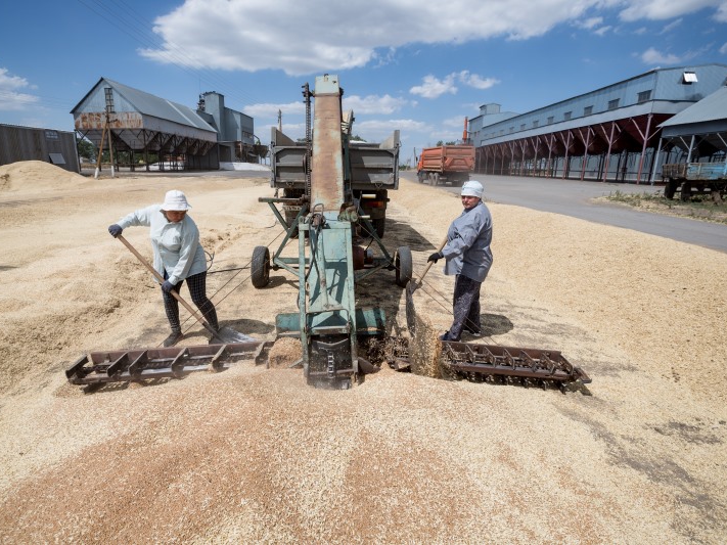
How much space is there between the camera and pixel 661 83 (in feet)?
85.5

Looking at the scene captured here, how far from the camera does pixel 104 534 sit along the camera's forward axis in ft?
6.45

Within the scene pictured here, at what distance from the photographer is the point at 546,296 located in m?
6.64

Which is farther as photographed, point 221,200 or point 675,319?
point 221,200

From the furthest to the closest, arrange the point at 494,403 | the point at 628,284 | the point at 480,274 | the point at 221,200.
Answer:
the point at 221,200 → the point at 628,284 → the point at 480,274 → the point at 494,403

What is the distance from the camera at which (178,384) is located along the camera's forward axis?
332cm

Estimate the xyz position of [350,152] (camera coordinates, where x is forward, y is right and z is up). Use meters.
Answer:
(6.64, -0.23, 2.02)

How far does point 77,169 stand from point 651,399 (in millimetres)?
32597

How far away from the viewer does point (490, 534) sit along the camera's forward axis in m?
2.12

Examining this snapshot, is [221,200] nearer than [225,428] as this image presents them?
No

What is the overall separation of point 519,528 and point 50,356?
475cm

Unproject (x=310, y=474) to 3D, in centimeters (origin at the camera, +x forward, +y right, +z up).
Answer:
(232, -32, -120)

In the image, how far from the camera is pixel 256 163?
2290 inches

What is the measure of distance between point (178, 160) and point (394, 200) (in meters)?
42.1

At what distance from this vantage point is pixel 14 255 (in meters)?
7.20

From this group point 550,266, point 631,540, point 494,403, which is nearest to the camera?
point 631,540

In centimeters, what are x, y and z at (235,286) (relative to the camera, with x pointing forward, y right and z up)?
(661, -218, -24)

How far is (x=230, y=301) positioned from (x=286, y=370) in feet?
9.25

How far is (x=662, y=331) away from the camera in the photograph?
16.3 feet

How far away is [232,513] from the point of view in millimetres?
2065

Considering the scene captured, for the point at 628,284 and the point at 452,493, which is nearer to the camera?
the point at 452,493

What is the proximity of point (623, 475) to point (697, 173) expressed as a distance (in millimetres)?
18172

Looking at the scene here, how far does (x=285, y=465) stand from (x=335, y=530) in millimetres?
470
